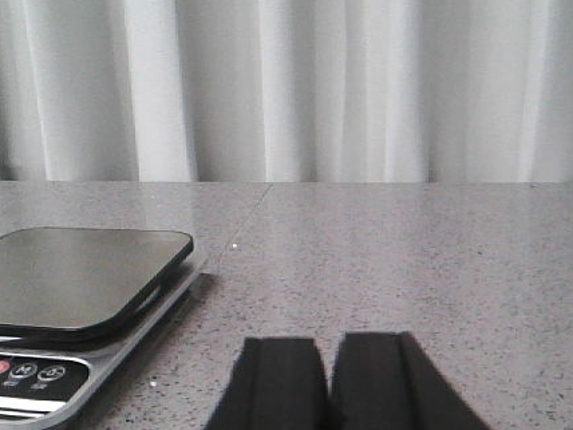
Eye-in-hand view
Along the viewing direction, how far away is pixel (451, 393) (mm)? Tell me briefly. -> Pixel (451, 393) appears at a camera distance of 86 mm.
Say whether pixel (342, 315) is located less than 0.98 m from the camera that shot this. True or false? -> True.
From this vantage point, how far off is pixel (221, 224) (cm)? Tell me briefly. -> Pixel (221, 224) appears at a camera distance of 60.3 cm.
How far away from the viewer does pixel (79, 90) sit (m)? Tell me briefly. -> Relative to the camera, pixel (79, 90) sits at a depth of 0.768 m.
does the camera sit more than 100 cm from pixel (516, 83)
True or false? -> False.
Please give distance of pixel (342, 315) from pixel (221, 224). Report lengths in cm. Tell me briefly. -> A straight line from pixel (342, 315) to pixel (221, 224) would be 21.5 cm long.
